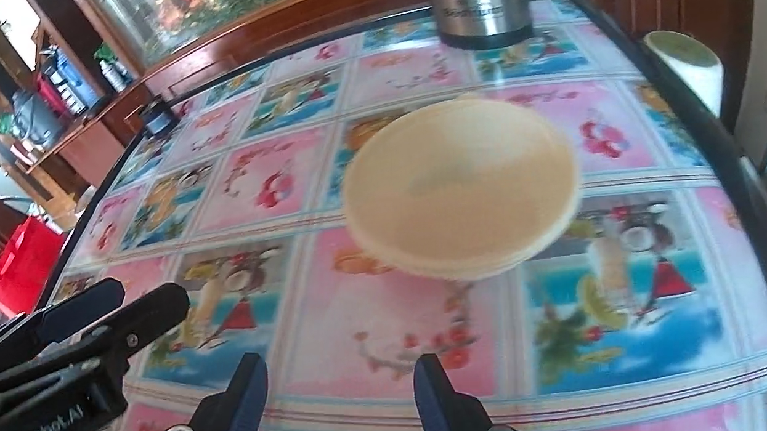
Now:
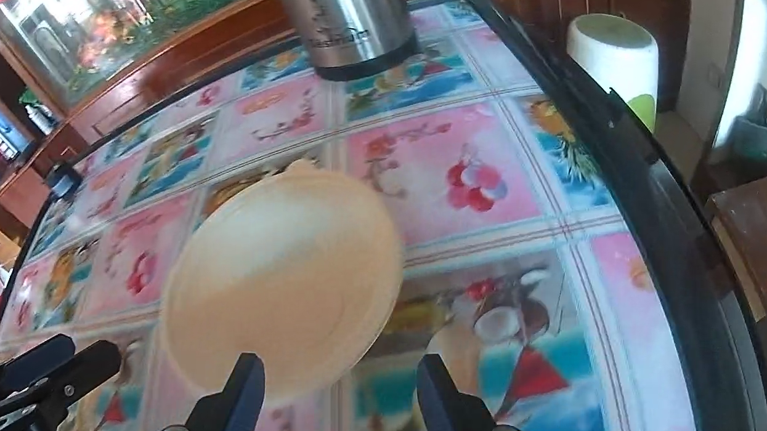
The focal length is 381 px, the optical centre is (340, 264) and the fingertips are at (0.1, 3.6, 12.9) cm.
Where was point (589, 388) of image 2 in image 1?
[707, 293]
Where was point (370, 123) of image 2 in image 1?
[505, 84]
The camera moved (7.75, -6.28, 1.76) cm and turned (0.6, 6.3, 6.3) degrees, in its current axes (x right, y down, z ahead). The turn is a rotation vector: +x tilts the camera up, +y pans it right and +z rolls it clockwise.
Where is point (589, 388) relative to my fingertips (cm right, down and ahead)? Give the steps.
Same point in image 1: (707, 293)
Lens distortion: too large to triangulate
Estimated depth ≈ 14.5 cm
Right of the camera ≈ 11.7 cm
Down from the camera ≈ 5.8 cm
Offset = (right, down, depth) - fingertips = (11.7, 5.8, 14.5) - (0.1, 3.6, 12.9) = (11.6, 2.2, 1.6) cm
Between the fingers? no
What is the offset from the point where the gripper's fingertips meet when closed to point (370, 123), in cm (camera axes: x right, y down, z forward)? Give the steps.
Same point in image 1: (505, 84)
Lens distortion: too large to triangulate
Estimated depth ≈ 30.8 cm
Right of the camera ≈ 2.5 cm
Down from the camera ≈ -12.0 cm
Offset = (right, down, depth) - fingertips = (2.5, -12.0, 30.8) - (0.1, 3.6, 12.9) = (2.4, -15.6, 17.9) cm
Between the fingers? no
